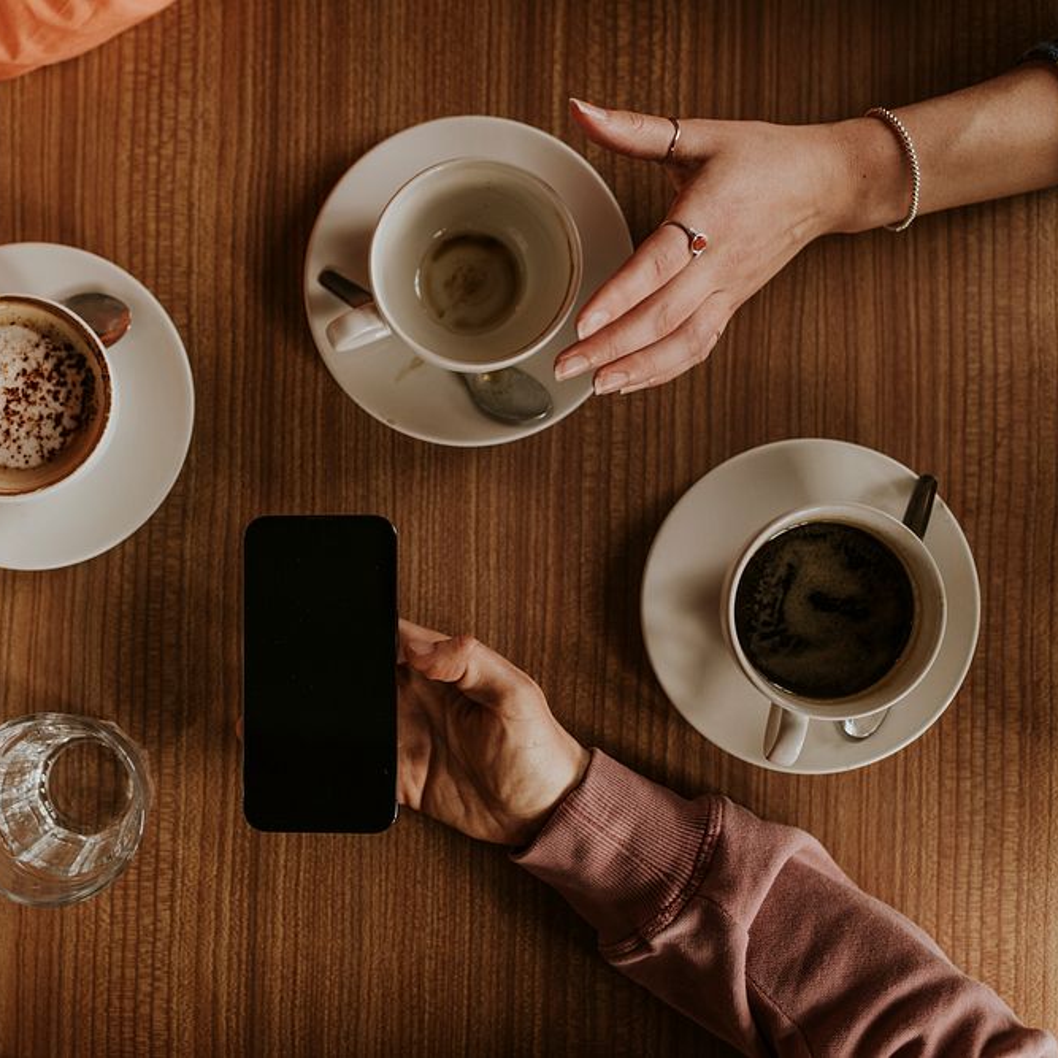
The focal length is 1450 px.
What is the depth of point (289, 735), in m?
0.63
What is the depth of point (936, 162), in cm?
66.1
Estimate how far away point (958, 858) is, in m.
0.68
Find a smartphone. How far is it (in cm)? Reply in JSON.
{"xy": [321, 673], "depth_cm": 62.6}
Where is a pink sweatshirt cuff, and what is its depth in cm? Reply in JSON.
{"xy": [624, 851], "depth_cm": 66.6}
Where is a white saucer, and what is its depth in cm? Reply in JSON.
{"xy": [711, 557], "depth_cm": 67.8}
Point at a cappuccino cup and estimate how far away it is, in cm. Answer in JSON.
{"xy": [833, 617], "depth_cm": 65.5}
